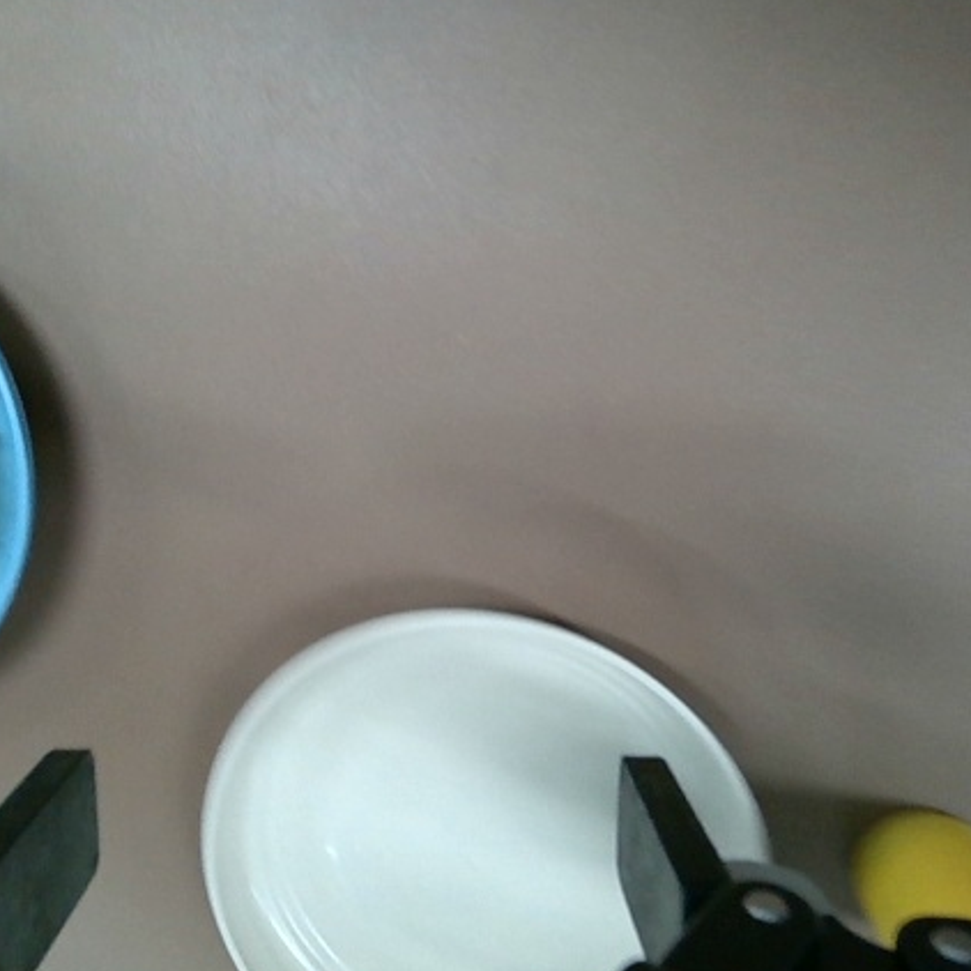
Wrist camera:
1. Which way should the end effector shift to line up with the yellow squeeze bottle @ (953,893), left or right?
right
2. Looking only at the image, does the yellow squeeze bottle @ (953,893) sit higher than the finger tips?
no
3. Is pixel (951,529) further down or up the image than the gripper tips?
up
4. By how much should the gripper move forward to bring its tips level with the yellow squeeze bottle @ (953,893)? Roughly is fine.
approximately 10 centimeters
